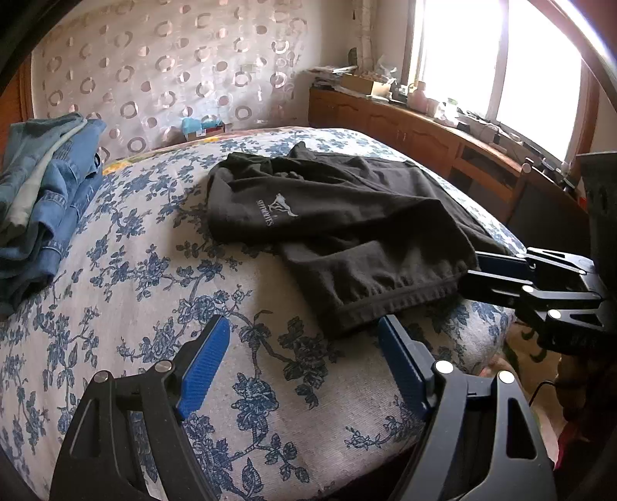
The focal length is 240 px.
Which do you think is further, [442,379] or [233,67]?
[233,67]

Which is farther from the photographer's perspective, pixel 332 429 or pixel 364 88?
pixel 364 88

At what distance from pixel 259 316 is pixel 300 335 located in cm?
2.8

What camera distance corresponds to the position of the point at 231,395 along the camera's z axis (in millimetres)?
104

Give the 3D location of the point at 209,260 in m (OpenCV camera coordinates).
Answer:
(-0.070, 0.000, 0.170)

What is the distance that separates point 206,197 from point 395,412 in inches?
9.56

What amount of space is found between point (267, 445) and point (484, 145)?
1.454 metres

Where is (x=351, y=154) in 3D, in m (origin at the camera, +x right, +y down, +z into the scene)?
(0.078, -0.170, 0.349)

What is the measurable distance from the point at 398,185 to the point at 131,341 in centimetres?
30.9

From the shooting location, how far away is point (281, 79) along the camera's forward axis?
1.535 meters

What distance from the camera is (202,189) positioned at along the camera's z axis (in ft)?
0.799

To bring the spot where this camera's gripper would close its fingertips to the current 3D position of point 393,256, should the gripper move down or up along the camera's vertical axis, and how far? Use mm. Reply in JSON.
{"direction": "up", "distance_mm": 38}

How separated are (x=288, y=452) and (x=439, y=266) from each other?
0.139 meters

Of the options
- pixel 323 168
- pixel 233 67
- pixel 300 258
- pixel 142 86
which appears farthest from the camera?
pixel 233 67

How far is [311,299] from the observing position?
0.476 feet

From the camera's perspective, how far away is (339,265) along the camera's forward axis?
0.468ft

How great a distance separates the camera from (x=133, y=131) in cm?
125.6

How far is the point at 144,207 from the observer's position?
217 mm

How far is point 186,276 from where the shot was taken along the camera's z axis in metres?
0.156

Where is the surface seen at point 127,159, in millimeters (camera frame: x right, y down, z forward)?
(-905, -523, 902)

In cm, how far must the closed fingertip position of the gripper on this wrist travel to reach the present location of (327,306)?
1.7

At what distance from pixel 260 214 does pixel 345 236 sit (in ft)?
0.223

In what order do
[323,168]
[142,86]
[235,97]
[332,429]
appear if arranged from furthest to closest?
[235,97], [142,86], [323,168], [332,429]

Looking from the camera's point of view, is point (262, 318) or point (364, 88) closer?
point (262, 318)

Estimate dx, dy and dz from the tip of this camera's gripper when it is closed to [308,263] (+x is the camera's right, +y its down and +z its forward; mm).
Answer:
(4, -33, 21)

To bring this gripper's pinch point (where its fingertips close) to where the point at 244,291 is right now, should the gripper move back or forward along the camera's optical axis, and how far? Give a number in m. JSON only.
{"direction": "forward", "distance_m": 0.022}

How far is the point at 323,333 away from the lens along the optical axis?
135mm
